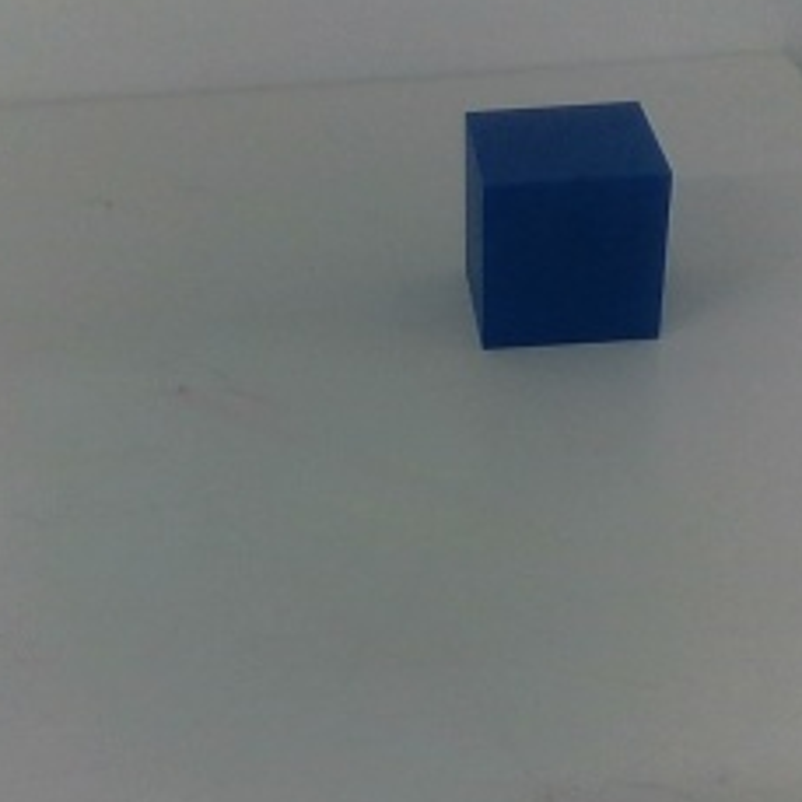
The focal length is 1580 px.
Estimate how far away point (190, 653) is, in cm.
35.0
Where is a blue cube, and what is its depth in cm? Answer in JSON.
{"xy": [569, 176], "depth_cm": 42.1}
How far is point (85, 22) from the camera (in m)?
0.612
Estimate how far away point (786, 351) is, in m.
0.440
